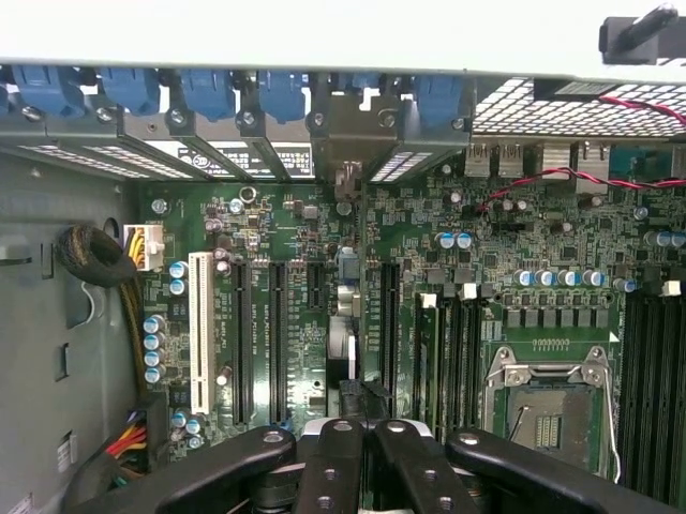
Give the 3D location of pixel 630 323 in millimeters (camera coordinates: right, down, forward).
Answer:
(168, 36, 243)

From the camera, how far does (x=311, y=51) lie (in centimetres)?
8.1

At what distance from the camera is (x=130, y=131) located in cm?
12.4

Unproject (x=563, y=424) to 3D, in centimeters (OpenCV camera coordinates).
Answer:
(13.0, 9.5, 24.5)

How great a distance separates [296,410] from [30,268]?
147 mm

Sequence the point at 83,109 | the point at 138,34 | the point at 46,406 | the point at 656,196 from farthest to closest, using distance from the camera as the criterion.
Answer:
1. the point at 656,196
2. the point at 46,406
3. the point at 83,109
4. the point at 138,34

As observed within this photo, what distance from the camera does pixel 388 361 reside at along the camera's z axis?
0.778 ft

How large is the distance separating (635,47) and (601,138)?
0.133 metres

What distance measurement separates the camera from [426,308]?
0.728 ft

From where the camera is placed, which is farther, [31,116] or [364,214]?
[364,214]

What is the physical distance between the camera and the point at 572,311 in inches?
9.42

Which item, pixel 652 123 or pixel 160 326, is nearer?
pixel 652 123

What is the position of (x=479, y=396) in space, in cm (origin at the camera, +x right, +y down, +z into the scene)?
(7.9, 7.8, 24.2)

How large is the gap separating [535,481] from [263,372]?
175 mm

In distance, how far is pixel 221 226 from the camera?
23.0 centimetres

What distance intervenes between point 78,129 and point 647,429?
1.045 feet

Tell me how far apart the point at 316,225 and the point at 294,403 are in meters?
0.101

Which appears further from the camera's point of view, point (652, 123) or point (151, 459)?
point (151, 459)

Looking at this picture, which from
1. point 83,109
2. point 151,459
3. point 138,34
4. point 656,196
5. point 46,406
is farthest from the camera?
point 656,196

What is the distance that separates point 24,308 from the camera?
0.495 ft

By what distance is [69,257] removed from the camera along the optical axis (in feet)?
0.541

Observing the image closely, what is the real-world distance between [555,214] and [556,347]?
0.077 metres

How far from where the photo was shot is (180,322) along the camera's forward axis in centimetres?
23.1
